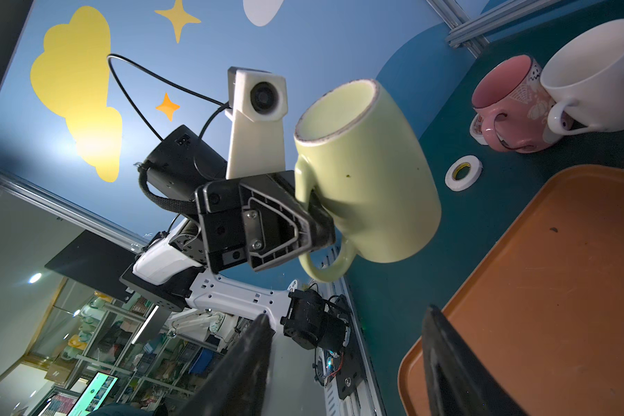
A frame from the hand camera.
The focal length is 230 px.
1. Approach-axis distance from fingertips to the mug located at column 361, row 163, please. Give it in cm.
About 5.2 centimetres
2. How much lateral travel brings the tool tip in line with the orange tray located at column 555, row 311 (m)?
Right: 0.238 metres
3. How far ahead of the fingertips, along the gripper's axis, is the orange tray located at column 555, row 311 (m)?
About 0.112 metres
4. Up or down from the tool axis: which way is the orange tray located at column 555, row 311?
Down
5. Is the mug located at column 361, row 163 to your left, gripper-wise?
No
